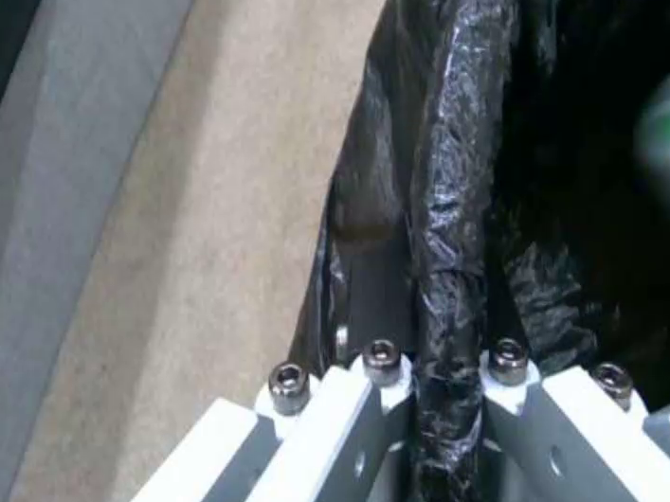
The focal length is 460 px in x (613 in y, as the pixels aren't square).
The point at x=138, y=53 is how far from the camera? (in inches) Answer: ~23.2 inches
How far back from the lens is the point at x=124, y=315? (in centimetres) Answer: ~54.3 centimetres
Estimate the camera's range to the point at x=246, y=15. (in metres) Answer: ~0.643 metres
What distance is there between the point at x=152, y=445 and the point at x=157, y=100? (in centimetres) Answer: ~33.4 centimetres
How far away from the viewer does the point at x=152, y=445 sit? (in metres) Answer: ~0.488 metres
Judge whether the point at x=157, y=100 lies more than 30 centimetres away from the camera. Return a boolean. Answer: True
